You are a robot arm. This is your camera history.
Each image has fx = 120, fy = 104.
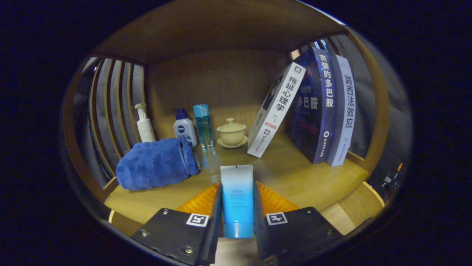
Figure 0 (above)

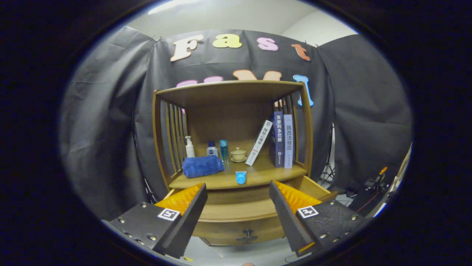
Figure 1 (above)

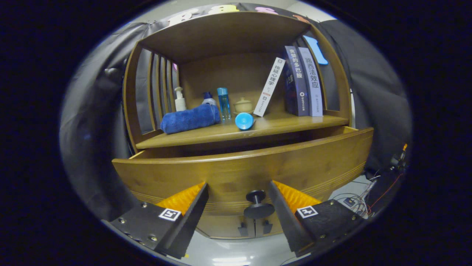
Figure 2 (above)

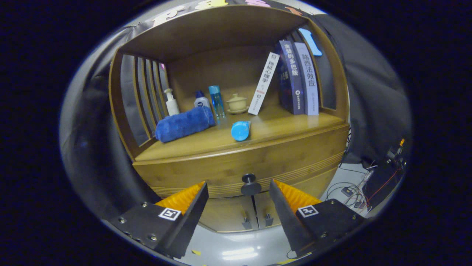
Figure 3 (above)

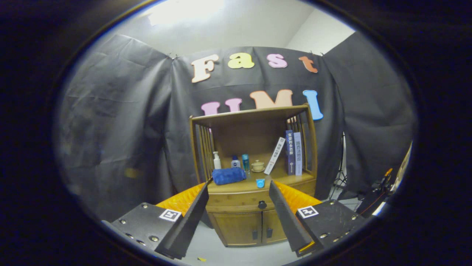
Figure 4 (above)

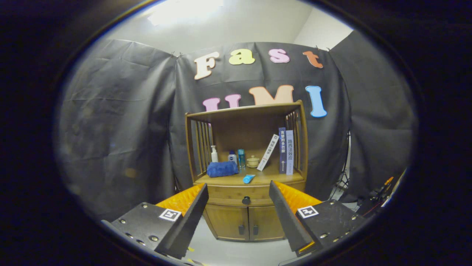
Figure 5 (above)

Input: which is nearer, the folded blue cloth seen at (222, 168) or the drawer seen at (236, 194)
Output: the drawer
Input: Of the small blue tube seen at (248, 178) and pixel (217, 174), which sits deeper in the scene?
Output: pixel (217, 174)
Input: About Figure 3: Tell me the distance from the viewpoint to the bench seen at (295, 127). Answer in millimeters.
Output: around 238 millimetres
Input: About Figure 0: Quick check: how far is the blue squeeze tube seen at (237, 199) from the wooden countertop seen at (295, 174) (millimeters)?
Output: around 132 millimetres
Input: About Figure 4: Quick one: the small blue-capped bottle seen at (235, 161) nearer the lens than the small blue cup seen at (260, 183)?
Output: no
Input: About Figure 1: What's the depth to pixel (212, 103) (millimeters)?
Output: around 622 millimetres
